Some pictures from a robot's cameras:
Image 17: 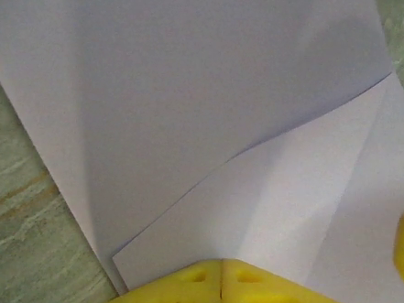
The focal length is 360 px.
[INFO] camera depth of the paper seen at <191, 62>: 0.077 meters
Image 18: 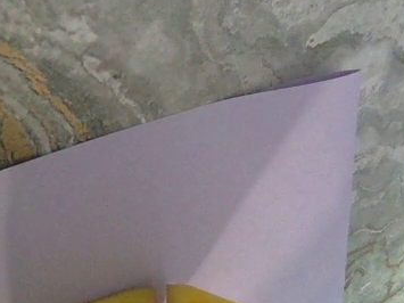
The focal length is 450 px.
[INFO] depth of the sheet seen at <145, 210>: 0.083 meters
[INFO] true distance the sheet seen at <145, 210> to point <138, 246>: 0.007 meters
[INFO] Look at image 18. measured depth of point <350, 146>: 0.125 meters
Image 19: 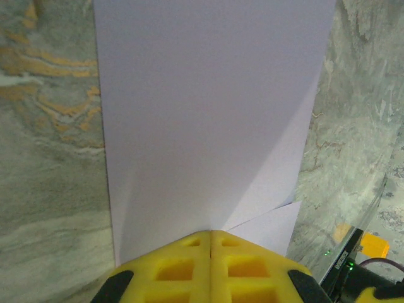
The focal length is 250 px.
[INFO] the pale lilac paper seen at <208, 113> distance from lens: 0.076 meters
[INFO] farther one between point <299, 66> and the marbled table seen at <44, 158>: point <299, 66>
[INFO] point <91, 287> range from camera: 0.063 meters
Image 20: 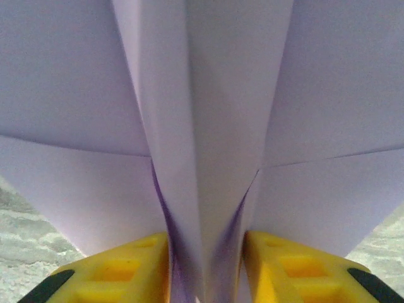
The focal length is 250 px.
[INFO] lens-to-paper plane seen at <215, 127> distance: 0.075 meters
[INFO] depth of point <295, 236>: 0.088 meters
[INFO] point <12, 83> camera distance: 0.079 meters
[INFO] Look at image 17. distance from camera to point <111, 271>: 0.076 meters
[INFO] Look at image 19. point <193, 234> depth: 0.086 meters
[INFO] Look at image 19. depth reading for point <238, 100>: 0.084 meters
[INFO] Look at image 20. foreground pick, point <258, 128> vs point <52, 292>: point <52, 292>
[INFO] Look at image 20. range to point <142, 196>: 0.088 meters
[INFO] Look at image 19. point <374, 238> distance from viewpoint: 0.493 meters
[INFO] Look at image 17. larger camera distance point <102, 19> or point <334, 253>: point <334, 253>
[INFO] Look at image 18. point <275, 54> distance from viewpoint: 0.096 meters
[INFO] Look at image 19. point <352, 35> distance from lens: 0.146 meters
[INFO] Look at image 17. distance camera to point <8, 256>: 0.063 meters
